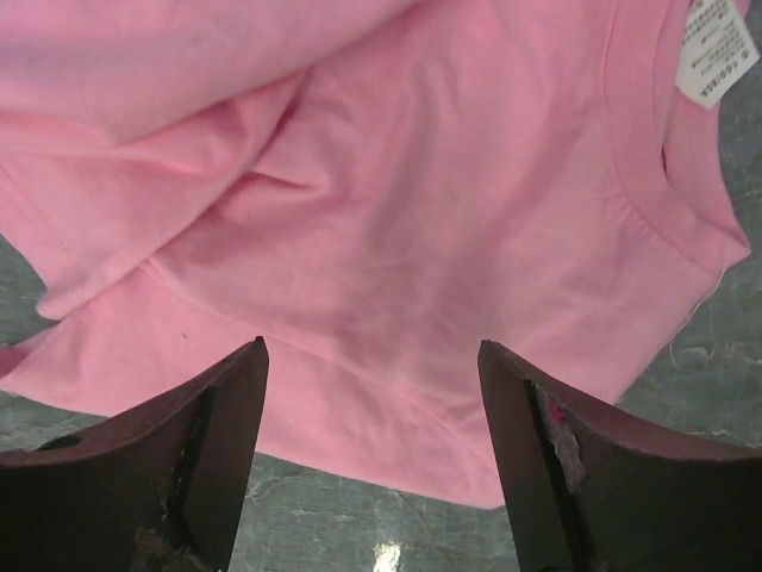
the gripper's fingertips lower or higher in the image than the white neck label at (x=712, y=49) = lower
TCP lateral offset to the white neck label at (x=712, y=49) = right by 14 cm
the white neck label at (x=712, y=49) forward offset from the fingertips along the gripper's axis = 11 cm
